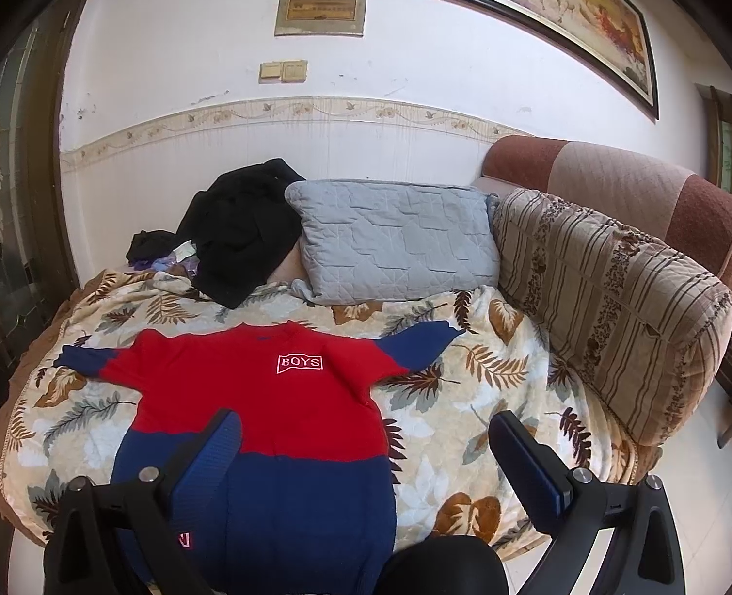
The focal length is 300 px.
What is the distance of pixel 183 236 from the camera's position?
0.902m

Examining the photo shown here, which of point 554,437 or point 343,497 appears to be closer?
point 343,497

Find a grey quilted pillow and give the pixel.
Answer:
[397, 238]

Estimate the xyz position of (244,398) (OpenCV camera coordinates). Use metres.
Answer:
(-0.197, 0.161, 0.432)

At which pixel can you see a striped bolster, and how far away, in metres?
(610, 301), 0.450 metres

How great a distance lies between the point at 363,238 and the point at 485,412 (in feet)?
1.648

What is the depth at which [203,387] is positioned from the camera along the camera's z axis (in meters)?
0.438

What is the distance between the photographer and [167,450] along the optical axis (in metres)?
0.307

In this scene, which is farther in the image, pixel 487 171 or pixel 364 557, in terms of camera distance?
pixel 487 171

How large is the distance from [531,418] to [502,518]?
185 millimetres

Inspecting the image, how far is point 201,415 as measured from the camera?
1.250 feet

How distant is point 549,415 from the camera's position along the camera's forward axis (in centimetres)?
43.1

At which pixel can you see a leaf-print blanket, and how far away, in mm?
(460, 398), 483 mm

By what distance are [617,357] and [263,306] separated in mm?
813

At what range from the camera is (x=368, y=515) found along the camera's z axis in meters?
0.279

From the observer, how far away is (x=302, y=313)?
692mm

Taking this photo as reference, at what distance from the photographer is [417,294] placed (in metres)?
0.758

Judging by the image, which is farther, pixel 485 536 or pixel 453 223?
pixel 453 223

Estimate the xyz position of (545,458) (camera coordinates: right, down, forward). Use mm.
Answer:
(58, 50, 72)

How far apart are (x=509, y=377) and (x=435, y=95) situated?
1.037 meters
